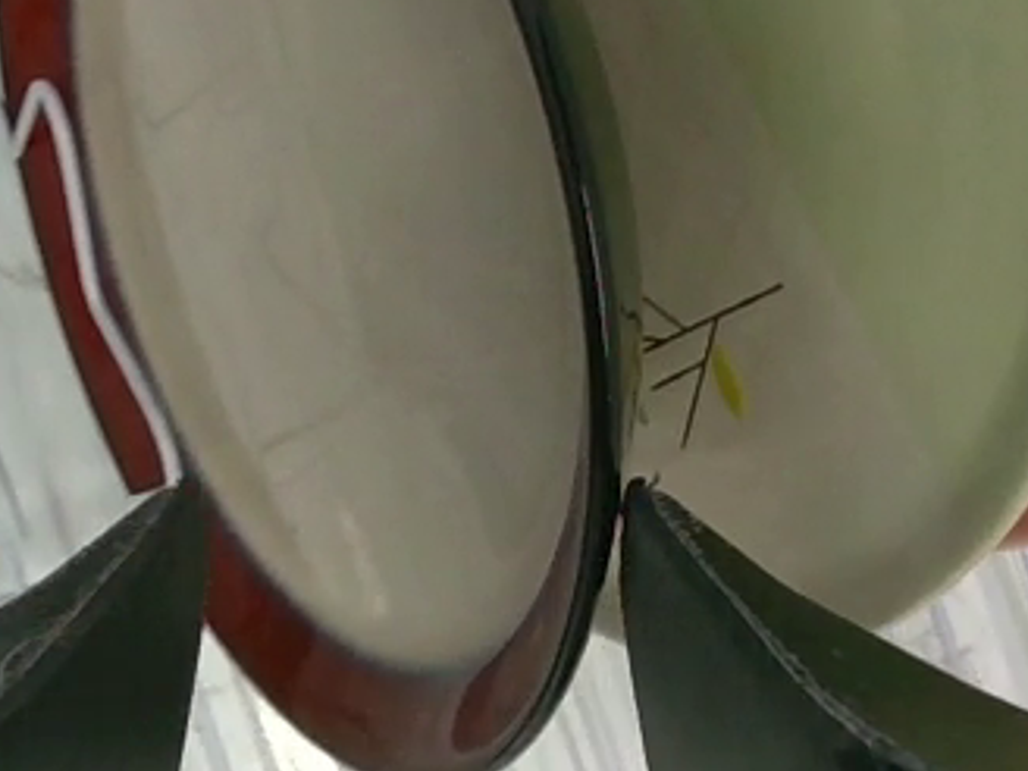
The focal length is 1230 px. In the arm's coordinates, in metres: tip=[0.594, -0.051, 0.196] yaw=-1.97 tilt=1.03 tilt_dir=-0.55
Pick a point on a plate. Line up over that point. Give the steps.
Plate: at (202, 7)
Going straight down, the gripper lands at: (285, 523)
Error right in the image: about -0.021 m
Error up in the image: about 0.093 m
Image right, in the arm's axes = (cos(yaw), sin(yaw)) = (cos(-1.97), sin(-1.97)) = (-0.389, -0.921)
Image up, in the arm's axes = (-sin(yaw), cos(yaw)) = (0.921, -0.389)
Move = error right * image right + error up * image up = -0.021 * (-0.389, -0.921) + 0.093 * (0.921, -0.389) = (0.094, -0.017) m
Goal = tip + move = (0.594, -0.051) + (0.094, -0.017) = (0.688, -0.068) m
Distance to move = sqrt(0.094^2 + (-0.017)^2) = 0.096 m
Already lined up (within 0.02 m)? 0.096 >= 0.02, so no
